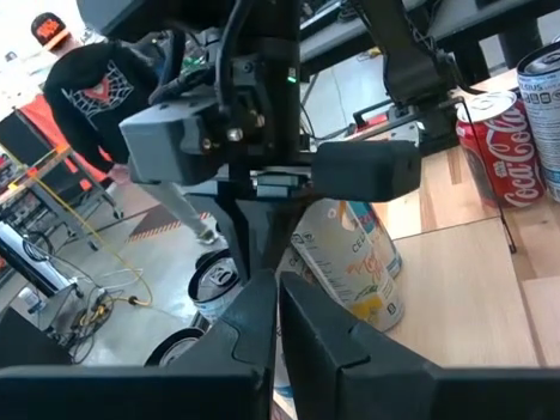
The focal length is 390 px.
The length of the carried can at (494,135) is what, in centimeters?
12.5 centimeters.
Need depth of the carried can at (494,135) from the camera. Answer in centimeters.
37.8 centimeters.
